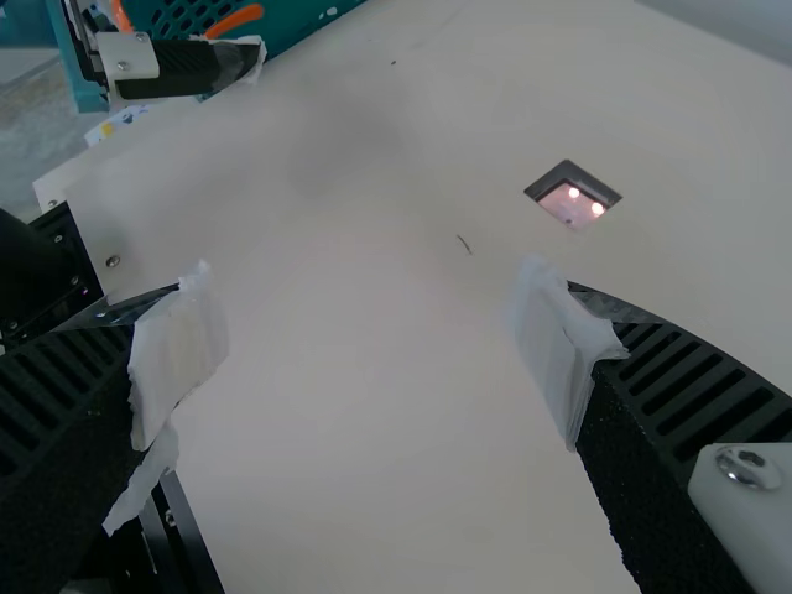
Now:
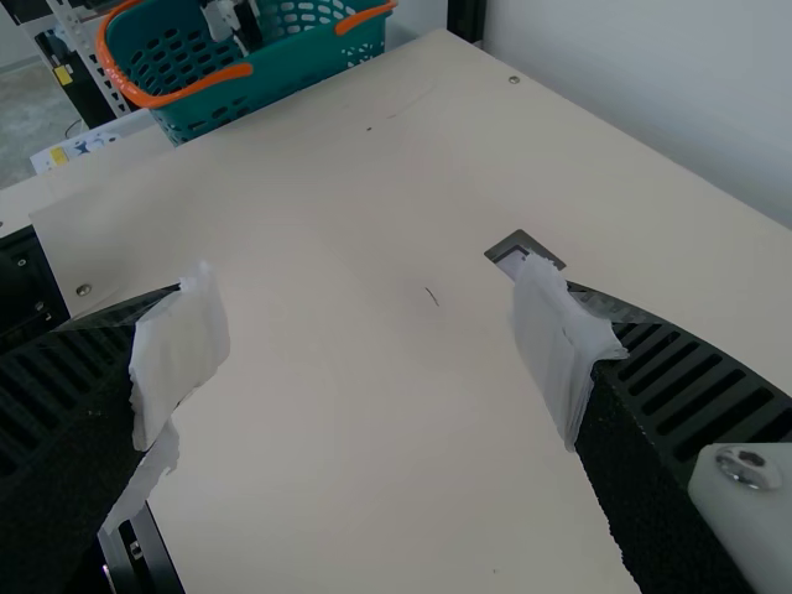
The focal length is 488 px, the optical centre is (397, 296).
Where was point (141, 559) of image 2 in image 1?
[175, 528]
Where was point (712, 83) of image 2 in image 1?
out of view
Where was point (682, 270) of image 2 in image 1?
[773, 192]
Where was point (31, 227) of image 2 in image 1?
[65, 203]
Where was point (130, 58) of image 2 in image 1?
[150, 18]
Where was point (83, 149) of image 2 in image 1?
[129, 121]
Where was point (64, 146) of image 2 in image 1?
[113, 121]
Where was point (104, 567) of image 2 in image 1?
[142, 533]
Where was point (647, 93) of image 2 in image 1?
out of view
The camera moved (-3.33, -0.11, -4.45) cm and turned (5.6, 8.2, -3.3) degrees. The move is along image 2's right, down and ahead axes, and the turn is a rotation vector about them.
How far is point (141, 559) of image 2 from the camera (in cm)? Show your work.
In image 1: (175, 528)
Lens distortion: small
With the camera's turn undone = (175, 528) rotated by (-5.6, -8.2, 3.3) degrees = (51, 596)
Parallax in x = 51 − 141 = -90 px
Pixels from centre = 51 − 397 = -346 px
Depth = (focal length × move right − pixels from centre × move ahead) ÷ parallax = (488 × (-3.33) − (-346) × (-4.45)) ÷ (-90) = (-1625.04 − 1539.7) ÷ (-90) = -3164.74 ÷ (-90) = 35.2 cm
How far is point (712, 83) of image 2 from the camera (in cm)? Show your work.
In image 1: out of view, so can't triangulate
Depth ≈ 49.1 cm
